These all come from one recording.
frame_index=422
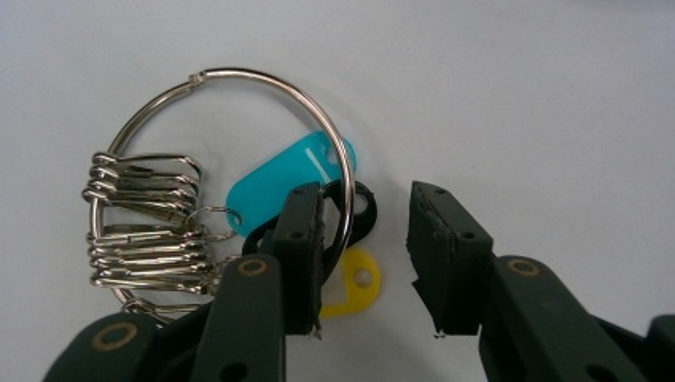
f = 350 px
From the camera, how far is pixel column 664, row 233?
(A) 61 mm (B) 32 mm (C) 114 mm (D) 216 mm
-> C
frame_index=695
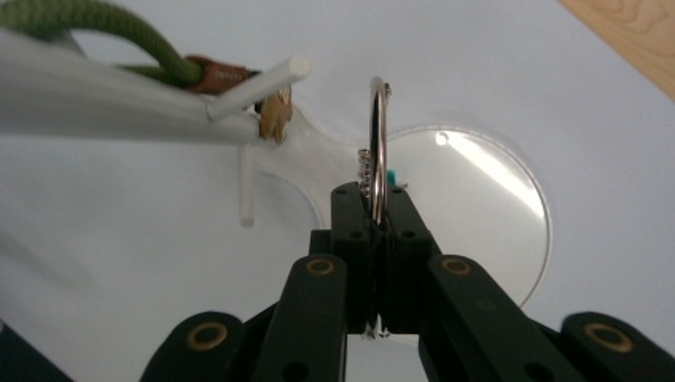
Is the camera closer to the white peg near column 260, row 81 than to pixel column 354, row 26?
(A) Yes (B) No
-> A
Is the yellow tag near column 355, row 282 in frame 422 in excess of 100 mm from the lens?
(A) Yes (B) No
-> A
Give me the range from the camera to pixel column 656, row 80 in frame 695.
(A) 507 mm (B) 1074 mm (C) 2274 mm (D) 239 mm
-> D
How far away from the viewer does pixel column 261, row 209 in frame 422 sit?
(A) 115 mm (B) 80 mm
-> A
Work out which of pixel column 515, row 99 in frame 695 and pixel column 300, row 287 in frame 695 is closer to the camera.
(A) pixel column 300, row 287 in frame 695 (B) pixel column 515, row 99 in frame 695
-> A
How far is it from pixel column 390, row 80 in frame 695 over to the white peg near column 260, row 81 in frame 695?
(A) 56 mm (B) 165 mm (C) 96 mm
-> B
